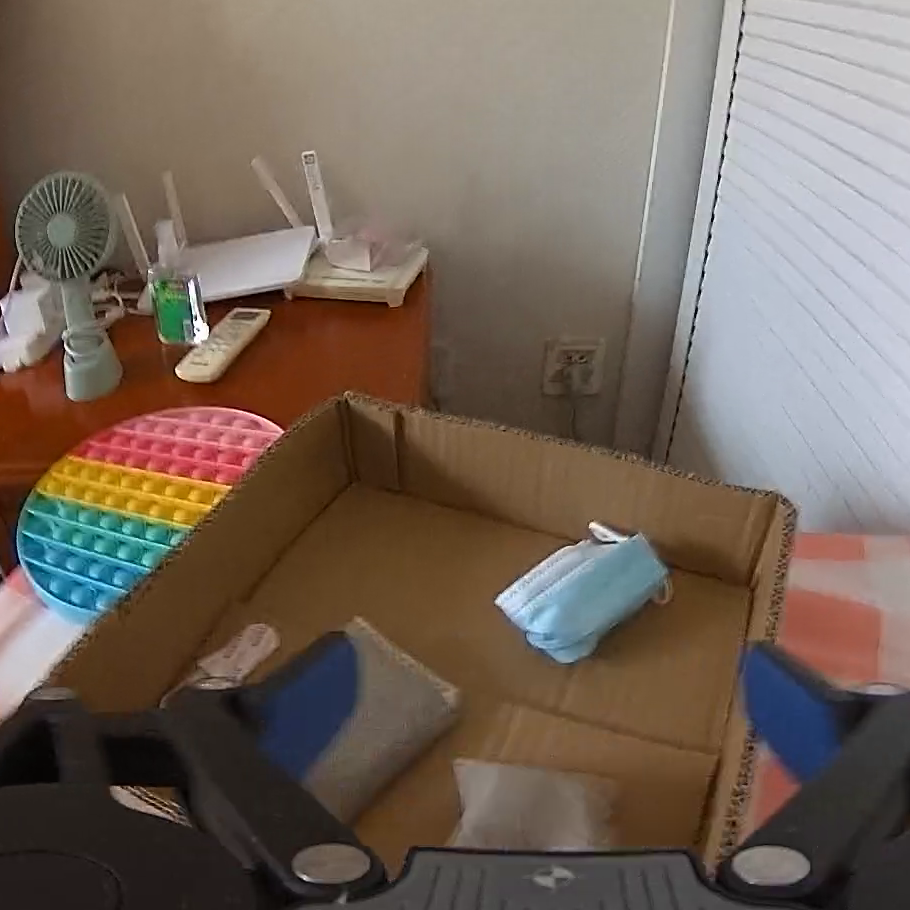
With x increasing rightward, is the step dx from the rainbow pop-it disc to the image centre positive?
yes
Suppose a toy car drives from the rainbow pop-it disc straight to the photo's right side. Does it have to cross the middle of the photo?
yes
